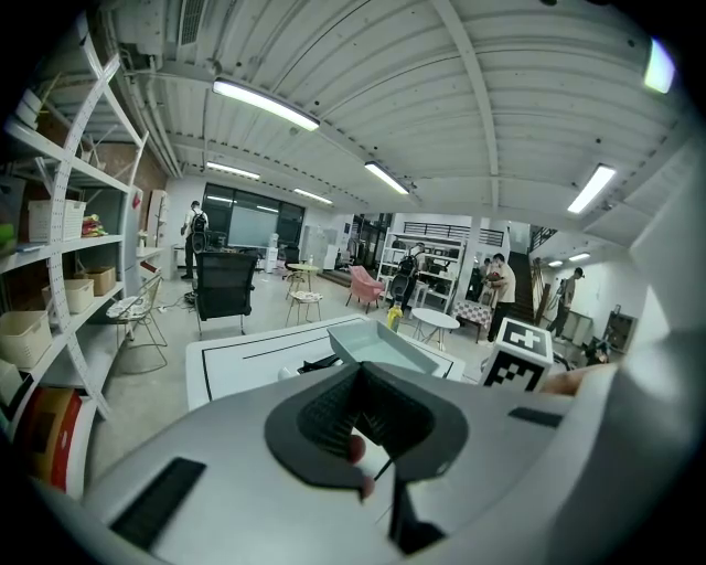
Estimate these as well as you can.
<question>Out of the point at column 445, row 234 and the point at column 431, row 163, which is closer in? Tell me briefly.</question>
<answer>The point at column 431, row 163 is closer to the camera.</answer>
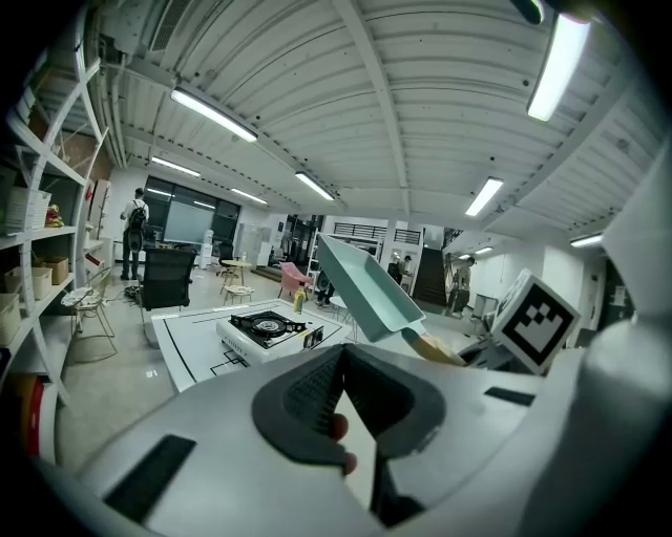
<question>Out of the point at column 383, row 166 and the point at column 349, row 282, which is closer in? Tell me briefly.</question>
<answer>The point at column 349, row 282 is closer to the camera.</answer>
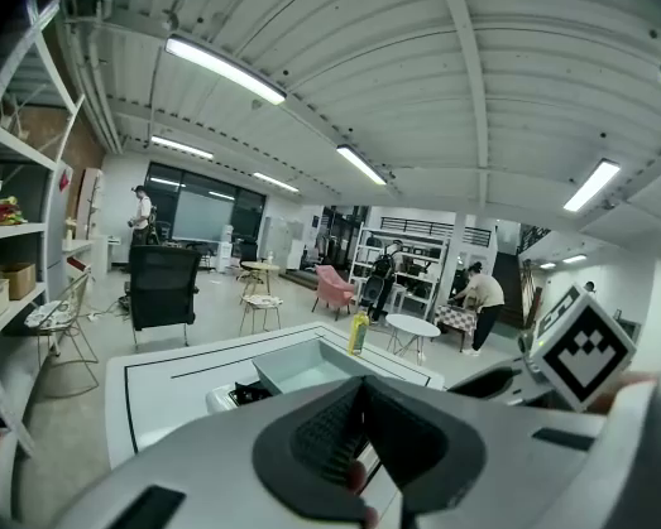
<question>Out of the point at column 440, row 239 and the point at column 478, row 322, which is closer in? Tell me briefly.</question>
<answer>The point at column 478, row 322 is closer to the camera.</answer>
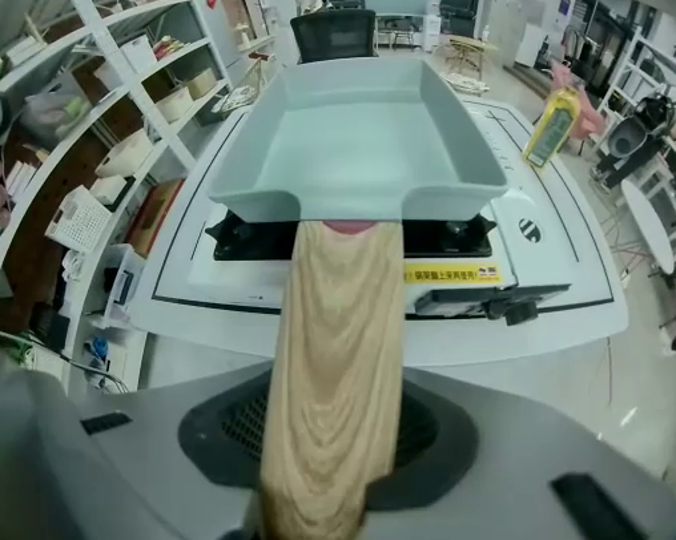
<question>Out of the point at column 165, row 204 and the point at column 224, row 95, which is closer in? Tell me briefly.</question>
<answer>The point at column 165, row 204 is closer to the camera.</answer>
